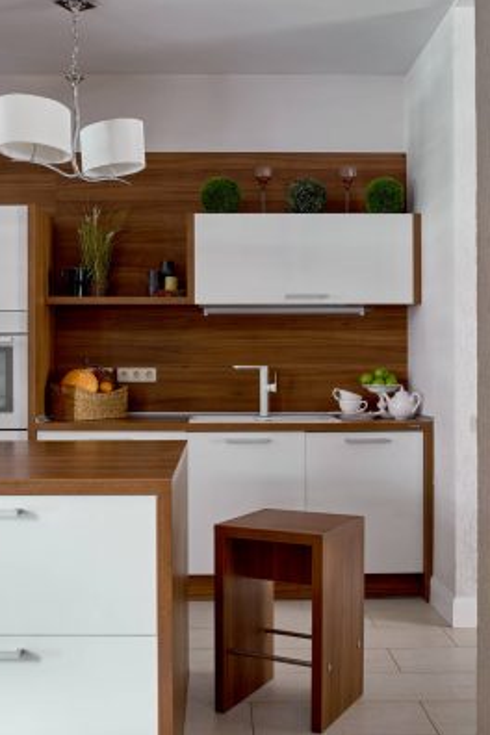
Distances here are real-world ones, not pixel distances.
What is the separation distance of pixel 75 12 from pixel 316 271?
5.70 ft

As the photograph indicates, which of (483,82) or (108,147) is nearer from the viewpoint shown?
(483,82)

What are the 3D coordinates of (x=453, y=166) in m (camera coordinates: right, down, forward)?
(0.94, -0.91, 4.61)

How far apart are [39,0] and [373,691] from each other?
3138 millimetres

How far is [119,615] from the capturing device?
2536mm

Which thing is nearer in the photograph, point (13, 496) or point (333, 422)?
point (13, 496)

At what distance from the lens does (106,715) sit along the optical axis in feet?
8.34

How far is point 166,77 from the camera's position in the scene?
5591 mm

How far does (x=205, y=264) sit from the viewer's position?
5246 millimetres

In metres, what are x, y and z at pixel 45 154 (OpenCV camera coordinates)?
(-0.72, -0.77, 3.66)

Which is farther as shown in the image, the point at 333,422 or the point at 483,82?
the point at 333,422

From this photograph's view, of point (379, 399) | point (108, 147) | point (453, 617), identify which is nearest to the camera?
point (108, 147)

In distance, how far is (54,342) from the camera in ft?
18.4

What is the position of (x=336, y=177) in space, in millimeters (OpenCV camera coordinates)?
(504, -1045, 5615)

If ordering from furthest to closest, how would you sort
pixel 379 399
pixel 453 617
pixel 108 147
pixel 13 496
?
pixel 379 399
pixel 453 617
pixel 108 147
pixel 13 496

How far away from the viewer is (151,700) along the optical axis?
253cm

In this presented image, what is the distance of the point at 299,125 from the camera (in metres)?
5.63

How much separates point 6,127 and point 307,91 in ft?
8.65

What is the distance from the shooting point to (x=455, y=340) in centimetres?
464

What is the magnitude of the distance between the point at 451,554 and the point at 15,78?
338 cm

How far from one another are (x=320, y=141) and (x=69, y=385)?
192cm

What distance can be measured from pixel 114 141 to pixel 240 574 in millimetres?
1586

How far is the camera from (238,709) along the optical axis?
137 inches
